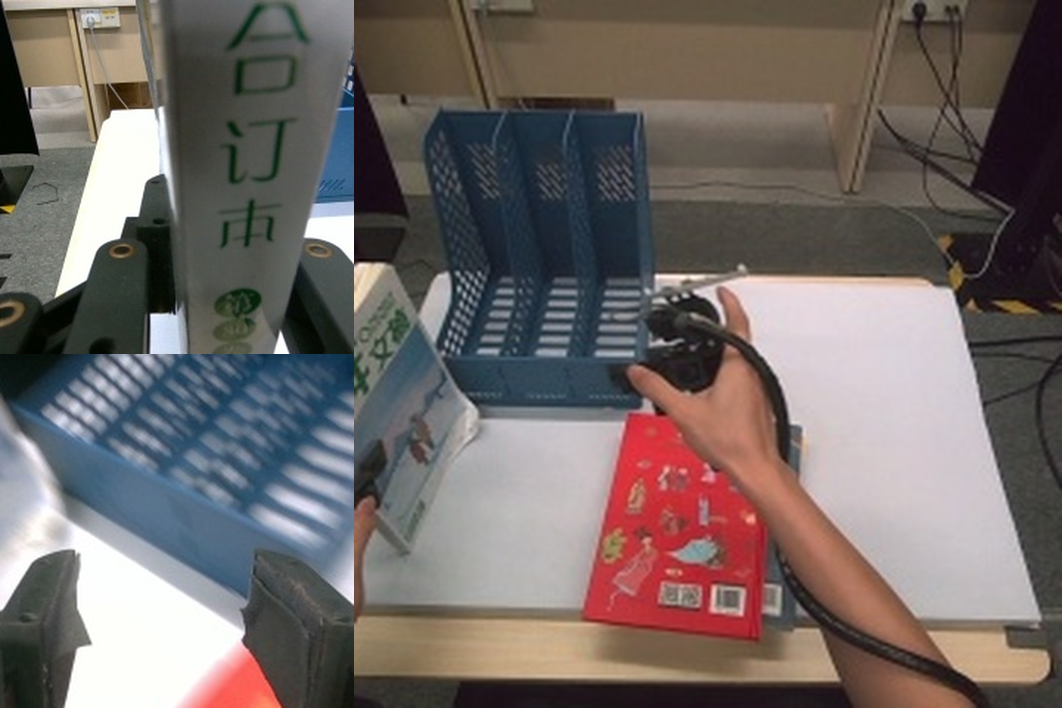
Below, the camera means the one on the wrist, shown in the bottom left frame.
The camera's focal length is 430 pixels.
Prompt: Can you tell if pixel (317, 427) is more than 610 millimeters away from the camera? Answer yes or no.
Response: no

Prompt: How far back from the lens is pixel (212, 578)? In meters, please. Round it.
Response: Roughly 0.32 meters from the viewpoint.

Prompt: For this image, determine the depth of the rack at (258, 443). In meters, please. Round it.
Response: Close to 0.39 meters.

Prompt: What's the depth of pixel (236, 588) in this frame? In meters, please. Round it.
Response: Estimated at 0.31 meters.

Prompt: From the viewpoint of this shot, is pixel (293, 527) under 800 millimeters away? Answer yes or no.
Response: yes

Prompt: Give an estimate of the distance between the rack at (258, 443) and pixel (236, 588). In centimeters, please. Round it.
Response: Straight line: 14 centimeters.

